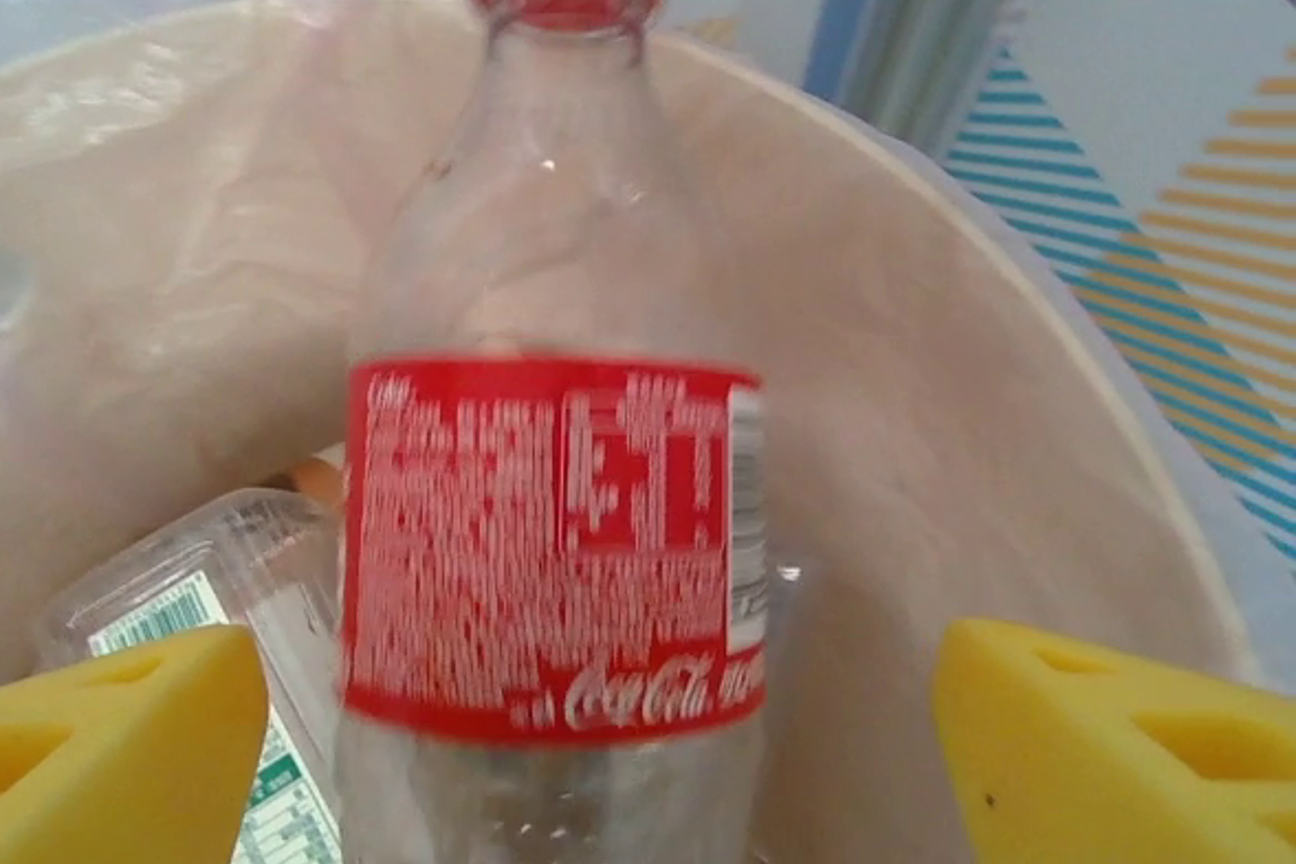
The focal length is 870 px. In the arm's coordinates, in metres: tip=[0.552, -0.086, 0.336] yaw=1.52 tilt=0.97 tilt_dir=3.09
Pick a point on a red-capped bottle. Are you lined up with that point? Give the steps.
Red-capped bottle: pixel (555, 574)
Spot straight below the gripper: (596, 691)
Gap right in the image ≈ -0.006 m
Gap up in the image ≈ 0.014 m
Image right, in the arm's axes = (cos(yaw), sin(yaw)) = (cos(1.52), sin(1.52)) = (0.051, 0.999)
Image up, in the arm's axes = (-sin(yaw), cos(yaw)) = (-0.999, 0.051)
Move = gap right * image right + gap up * image up = -0.006 * (0.051, 0.999) + 0.014 * (-0.999, 0.051) = (-0.014, -0.005) m
New position = tip + move = (0.552, -0.086) + (-0.014, -0.005) = (0.538, -0.091) m
Length of the move = sqrt((-0.014)^2 + (-0.005)^2) = 0.015 m
Lined up (within 0.02 m)? 0.015 < 0.02, so yes
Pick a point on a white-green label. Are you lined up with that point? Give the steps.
White-green label: pixel (291, 832)
Spot straight below the gripper: (596, 691)
Gap right in the image ≈ -0.057 m
Gap up in the image ≈ -0.015 m
Image right, in the arm's axes = (cos(yaw), sin(yaw)) = (cos(1.52), sin(1.52)) = (0.051, 0.999)
Image up, in the arm's axes = (-sin(yaw), cos(yaw)) = (-0.999, 0.051)
Move = gap right * image right + gap up * image up = -0.057 * (0.051, 0.999) + (-0.015) * (-0.999, 0.051) = (0.012, -0.058) m
New position = tip + move = (0.552, -0.086) + (0.012, -0.058) = (0.564, -0.144) m
Length of the move = sqrt(0.012^2 + (-0.058)^2) = 0.059 m
Lined up (within 0.02 m)? 0.059 >= 0.02, so no
